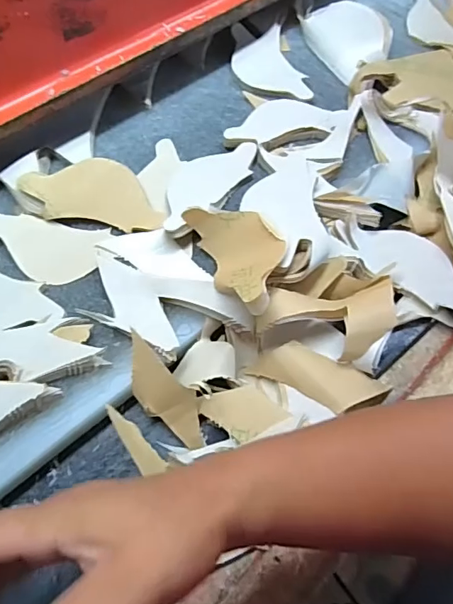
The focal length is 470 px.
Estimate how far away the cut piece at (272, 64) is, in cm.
65.8
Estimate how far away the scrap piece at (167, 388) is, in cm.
44.2
